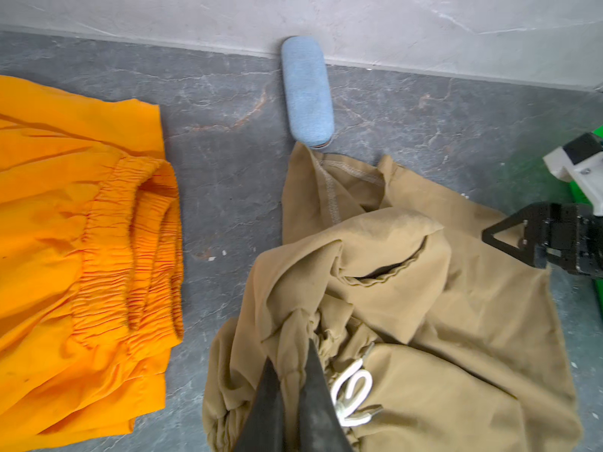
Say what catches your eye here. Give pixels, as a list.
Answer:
- drawstring [352,388]

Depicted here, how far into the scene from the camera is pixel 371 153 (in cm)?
36.5

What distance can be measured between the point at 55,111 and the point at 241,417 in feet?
1.052

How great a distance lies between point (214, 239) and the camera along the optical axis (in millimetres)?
282

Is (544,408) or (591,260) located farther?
(544,408)

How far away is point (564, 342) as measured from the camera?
32.3 cm

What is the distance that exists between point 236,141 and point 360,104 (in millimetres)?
199

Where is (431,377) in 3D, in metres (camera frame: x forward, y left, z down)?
(0.249, -0.122, 0.133)

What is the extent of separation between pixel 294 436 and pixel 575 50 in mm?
738

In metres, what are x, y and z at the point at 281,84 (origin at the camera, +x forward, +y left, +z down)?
(0.355, 0.029, -0.190)

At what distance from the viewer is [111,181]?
0.747ft

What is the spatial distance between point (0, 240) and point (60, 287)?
0.213 ft

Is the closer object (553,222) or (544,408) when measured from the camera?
(553,222)

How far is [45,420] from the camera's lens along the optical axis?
189 mm

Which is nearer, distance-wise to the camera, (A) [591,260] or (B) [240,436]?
(B) [240,436]

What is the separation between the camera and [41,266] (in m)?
0.202

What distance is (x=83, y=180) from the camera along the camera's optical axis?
223mm

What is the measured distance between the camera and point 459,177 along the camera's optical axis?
1.299ft
